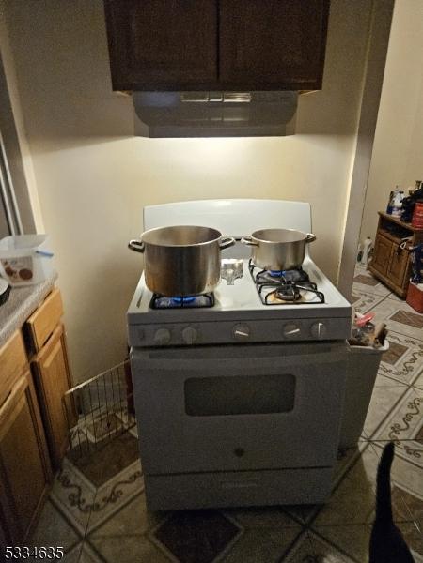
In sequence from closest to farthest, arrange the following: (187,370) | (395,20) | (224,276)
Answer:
1. (187,370)
2. (224,276)
3. (395,20)

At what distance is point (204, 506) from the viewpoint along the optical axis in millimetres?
1349

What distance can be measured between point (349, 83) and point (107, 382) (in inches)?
71.1

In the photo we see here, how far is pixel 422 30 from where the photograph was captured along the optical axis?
307 cm

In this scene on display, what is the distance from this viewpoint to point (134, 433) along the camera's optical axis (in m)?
1.79

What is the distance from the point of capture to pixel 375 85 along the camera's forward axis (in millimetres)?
1472

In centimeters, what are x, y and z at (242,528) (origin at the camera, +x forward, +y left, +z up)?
(135, -12, -91)

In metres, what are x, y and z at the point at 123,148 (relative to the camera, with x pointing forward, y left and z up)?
(1.56, 0.37, 0.57)

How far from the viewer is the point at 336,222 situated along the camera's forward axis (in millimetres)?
1731

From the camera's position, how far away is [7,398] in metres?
1.13

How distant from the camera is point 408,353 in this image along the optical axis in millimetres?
2350

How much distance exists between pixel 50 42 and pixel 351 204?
1.40m

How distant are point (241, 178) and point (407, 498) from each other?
148 cm

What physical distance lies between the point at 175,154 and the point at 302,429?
1205mm

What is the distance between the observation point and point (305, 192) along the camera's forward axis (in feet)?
5.53

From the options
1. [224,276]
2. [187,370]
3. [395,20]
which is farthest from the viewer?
[395,20]

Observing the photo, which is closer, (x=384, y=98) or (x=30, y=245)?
(x=30, y=245)

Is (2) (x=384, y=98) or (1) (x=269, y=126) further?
(2) (x=384, y=98)

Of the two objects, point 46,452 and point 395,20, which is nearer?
point 46,452

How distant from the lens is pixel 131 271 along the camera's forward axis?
5.76 feet

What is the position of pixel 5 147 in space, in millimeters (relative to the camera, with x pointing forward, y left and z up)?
(1429, 804, 522)

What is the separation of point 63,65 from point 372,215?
3.20 metres

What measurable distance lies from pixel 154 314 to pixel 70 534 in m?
0.93
